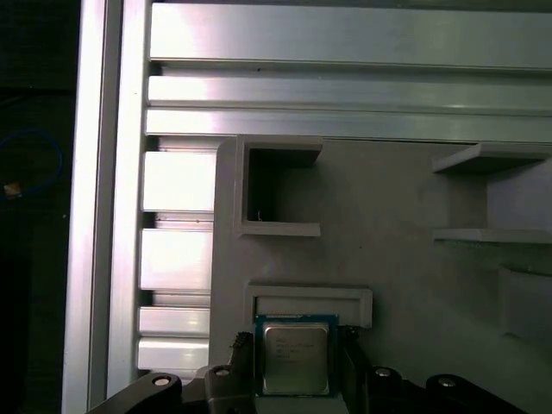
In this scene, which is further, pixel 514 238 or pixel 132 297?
pixel 132 297

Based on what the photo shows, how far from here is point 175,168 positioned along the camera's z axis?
0.18 m

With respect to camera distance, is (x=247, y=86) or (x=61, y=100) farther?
(x=61, y=100)

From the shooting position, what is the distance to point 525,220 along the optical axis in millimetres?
142

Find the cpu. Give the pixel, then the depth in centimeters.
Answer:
(295, 355), 14.8 centimeters

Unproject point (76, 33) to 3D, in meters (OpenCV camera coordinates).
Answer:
(-0.617, -0.555, 1.050)

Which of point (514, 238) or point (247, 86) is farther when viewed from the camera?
point (247, 86)

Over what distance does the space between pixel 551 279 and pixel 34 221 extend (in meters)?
1.23

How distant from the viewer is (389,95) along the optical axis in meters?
0.18

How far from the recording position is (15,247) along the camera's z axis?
1027 millimetres

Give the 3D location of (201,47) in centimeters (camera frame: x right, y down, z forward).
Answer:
(-3.9, -8.6, 17.9)

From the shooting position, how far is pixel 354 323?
159 mm

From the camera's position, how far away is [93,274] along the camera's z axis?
0.573 ft

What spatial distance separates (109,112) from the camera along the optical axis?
0.18 metres

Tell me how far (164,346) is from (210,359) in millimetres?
28

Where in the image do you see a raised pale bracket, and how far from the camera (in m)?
[310, 300], 0.159 m

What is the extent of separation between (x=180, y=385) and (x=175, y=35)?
16.7 centimetres

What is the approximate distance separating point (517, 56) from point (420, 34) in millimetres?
52

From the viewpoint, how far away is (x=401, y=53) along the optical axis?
7.02 inches
